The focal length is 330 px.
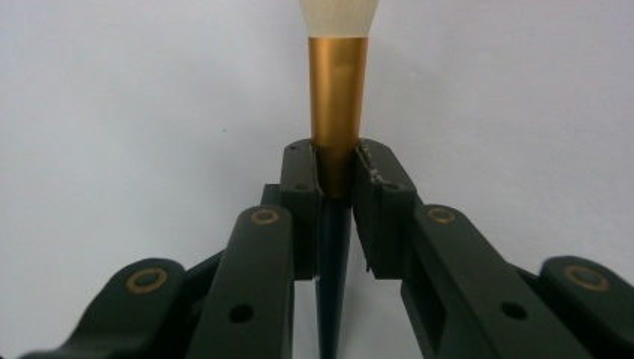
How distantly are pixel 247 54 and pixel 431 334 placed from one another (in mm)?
121

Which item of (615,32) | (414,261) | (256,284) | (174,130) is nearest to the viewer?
(256,284)

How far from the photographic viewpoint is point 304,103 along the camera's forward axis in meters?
0.135

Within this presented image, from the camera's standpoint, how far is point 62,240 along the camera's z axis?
0.544ft

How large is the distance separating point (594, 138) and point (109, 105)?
7.93 inches

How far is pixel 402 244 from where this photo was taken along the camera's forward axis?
79 mm

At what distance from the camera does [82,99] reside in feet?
0.503

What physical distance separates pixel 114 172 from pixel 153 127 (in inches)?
1.22

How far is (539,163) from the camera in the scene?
12.2 centimetres

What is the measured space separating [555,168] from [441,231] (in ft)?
0.277

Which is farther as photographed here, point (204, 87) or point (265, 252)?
point (204, 87)

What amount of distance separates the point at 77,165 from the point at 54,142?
0.016 metres

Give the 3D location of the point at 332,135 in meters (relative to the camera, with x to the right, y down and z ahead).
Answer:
(0.004, -0.012, 0.086)

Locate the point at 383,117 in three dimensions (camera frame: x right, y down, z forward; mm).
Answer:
(27, -25, 130)

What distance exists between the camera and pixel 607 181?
4.65 inches

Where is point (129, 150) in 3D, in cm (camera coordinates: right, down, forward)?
(-8.8, -1.4, 15.3)

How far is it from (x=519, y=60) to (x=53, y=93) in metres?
0.205

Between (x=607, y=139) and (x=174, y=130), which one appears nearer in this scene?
(x=607, y=139)

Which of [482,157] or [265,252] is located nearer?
[265,252]

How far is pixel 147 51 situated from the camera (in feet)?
0.474

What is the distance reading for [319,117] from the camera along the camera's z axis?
0.085 m

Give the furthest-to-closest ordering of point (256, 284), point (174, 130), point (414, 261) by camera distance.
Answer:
point (174, 130), point (414, 261), point (256, 284)

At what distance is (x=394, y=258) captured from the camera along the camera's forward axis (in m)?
0.081
